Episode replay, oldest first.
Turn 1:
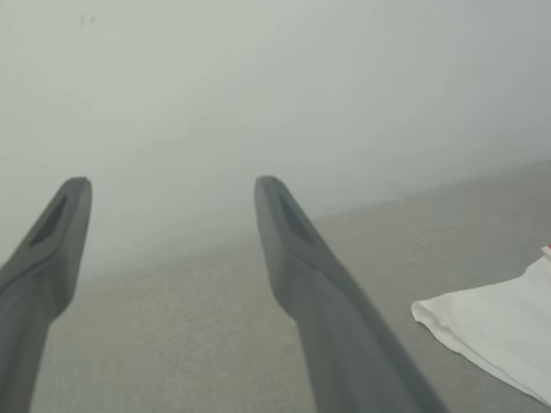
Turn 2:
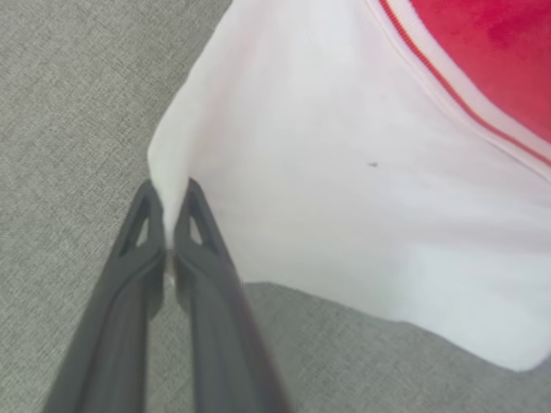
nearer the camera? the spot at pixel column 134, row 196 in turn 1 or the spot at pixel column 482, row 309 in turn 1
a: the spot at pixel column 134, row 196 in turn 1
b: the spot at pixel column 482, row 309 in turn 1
b: the spot at pixel column 482, row 309 in turn 1
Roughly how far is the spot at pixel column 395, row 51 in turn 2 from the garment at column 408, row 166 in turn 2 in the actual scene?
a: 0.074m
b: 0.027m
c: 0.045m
c: 0.045m
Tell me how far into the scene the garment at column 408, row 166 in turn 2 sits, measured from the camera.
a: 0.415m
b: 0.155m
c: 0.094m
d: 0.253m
b: 0.155m
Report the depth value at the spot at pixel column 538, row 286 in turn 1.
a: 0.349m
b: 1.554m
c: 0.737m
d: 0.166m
a: 0.349m
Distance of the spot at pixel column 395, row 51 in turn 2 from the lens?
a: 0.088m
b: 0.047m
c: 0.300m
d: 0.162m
d: 0.162m
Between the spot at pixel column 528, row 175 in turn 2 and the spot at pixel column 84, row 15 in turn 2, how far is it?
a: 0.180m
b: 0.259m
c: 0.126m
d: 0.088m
a: 0.180m
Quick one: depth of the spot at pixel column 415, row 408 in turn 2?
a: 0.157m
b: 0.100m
a: 0.157m
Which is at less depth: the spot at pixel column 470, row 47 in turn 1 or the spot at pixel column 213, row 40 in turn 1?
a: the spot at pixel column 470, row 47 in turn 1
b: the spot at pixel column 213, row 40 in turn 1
b: the spot at pixel column 213, row 40 in turn 1
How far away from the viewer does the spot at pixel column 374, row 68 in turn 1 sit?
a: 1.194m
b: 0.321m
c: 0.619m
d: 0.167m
c: 0.619m
